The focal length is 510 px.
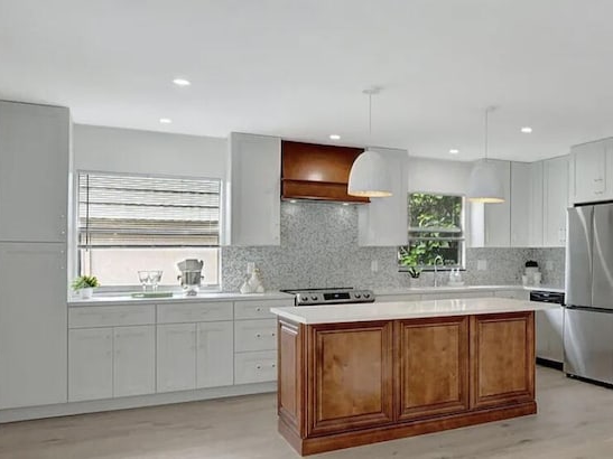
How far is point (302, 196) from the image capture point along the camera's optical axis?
5498mm

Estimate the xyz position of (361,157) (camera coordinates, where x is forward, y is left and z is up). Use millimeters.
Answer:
(3828, -410, 538)

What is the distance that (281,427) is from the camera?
3.87 metres

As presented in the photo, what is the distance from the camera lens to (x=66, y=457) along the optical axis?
138 inches

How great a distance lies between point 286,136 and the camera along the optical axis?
5.31m

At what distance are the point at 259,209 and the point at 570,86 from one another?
3037 mm

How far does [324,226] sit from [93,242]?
2.47 meters

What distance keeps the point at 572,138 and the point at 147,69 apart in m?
4.28

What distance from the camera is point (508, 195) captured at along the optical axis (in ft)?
22.2

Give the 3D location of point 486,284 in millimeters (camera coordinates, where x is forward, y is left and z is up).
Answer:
(6946, -2452, -754)

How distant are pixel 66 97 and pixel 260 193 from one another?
201cm

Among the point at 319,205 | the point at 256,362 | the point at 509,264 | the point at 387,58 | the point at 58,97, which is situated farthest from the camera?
the point at 509,264

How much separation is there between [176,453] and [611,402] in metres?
3.88

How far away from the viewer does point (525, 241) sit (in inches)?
269

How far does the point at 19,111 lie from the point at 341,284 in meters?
3.64

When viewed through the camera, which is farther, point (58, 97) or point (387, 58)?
point (58, 97)

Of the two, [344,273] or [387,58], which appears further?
[344,273]

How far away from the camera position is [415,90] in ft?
12.2

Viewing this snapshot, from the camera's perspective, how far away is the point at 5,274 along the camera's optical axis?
417 cm

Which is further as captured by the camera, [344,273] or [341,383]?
[344,273]

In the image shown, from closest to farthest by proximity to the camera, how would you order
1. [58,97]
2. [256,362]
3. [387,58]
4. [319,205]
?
[387,58] < [58,97] < [256,362] < [319,205]

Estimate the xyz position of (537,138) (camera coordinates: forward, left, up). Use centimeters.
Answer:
(532, -241, 95)

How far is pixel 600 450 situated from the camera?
3532mm
